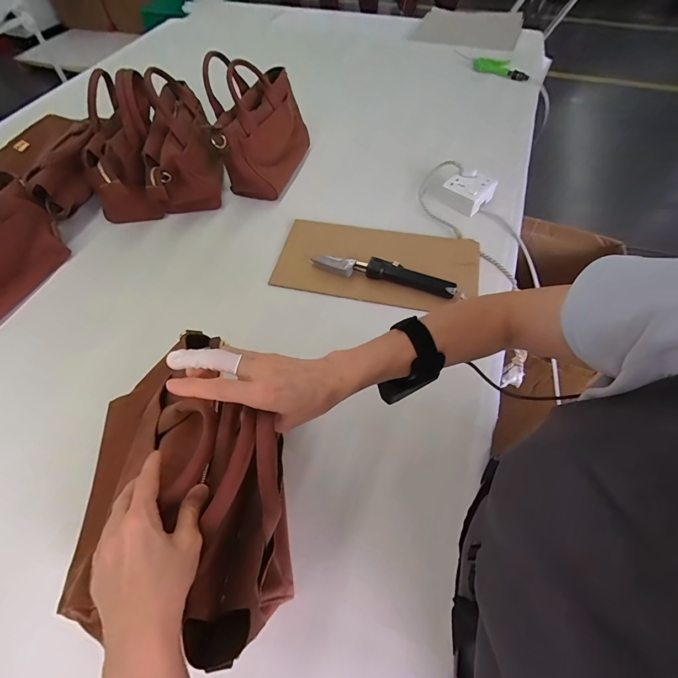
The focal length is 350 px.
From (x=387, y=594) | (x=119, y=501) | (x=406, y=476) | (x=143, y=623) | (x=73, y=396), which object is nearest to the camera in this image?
(x=143, y=623)

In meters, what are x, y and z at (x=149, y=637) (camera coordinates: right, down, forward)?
(-0.119, 0.188, 0.221)

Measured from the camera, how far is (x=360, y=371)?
33.7cm

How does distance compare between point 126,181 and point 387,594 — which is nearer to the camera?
point 387,594

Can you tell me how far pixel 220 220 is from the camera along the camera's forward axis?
0.82 metres

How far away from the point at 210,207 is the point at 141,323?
34.2cm

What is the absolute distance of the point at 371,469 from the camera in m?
0.51

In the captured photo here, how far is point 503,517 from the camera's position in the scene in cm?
29.2

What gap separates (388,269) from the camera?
2.172 ft

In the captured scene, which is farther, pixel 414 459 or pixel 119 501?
pixel 414 459

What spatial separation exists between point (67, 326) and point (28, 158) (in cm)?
38.1

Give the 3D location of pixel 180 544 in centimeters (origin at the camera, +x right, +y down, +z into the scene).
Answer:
(-12.1, 15.7, 26.9)

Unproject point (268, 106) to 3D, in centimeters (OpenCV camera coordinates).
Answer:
(-16.1, -52.8, 80.0)

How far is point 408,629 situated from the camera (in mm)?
418

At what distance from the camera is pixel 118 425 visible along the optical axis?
46.6 centimetres

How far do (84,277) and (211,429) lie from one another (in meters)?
0.75

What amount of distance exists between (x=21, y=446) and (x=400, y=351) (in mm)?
892

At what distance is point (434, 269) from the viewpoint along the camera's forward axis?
0.69 meters

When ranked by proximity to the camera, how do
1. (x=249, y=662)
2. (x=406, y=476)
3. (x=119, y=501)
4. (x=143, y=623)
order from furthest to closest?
(x=406, y=476) → (x=249, y=662) → (x=119, y=501) → (x=143, y=623)

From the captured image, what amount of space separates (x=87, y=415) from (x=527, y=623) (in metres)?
0.95

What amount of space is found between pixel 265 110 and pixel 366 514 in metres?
0.85

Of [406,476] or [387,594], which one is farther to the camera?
[406,476]

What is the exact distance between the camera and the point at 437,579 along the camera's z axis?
451mm
